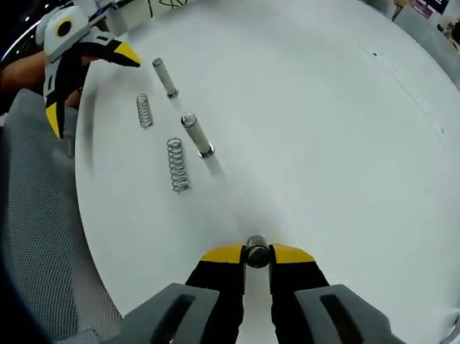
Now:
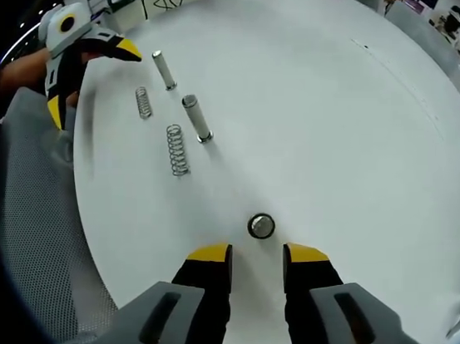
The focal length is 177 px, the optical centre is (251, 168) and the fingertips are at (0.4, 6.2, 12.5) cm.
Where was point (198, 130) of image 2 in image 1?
[198, 146]
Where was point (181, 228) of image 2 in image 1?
[182, 241]
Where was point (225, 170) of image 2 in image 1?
[226, 184]
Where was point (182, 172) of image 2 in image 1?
[182, 188]
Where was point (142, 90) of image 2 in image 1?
[143, 97]
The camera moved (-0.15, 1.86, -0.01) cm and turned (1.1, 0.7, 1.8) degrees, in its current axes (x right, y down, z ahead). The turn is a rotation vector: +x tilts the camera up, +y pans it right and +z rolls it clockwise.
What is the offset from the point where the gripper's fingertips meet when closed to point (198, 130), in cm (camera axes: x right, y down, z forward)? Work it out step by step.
Same point in image 1: (198, 146)
Lens distortion: small
With the camera's turn undone = (198, 146) rotated by (-1.1, -0.7, -1.8) degrees = (195, 151)
Parallax in y = 151 − 130 = 21 px
Pixels from centre = 151 − 168 = -17 px
Depth = (focal length × move down − pixels from centre × move ahead) ÷ parallax = (177 × 1.86 − (-17) × (-0.01)) ÷ 21 = (329.22 − 0.17) ÷ 21 = 329.05 ÷ 21 = 15.7 cm
Right of the camera ≈ -4.9 cm
Down from the camera ≈ -3.6 cm
Offset = (right, down, depth) − fingertips = (-4.9, -3.6, 15.7) − (0.4, 6.2, 12.5) = (-5.3, -9.8, 3.2) cm
Would closing now pinch that exact spot? no
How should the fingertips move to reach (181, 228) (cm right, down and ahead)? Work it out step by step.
Same point in image 1: (182, 241)
Lens distortion: too large to triangulate
Depth by eye ≈ 14.1 cm
Right of the camera ≈ -6.1 cm
Down from the camera ≈ 5.3 cm
Offset = (right, down, depth) − fingertips = (-6.1, 5.3, 14.1) − (0.4, 6.2, 12.5) = (-6.5, -0.9, 1.6) cm
Would closing now pinch that exact spot? no
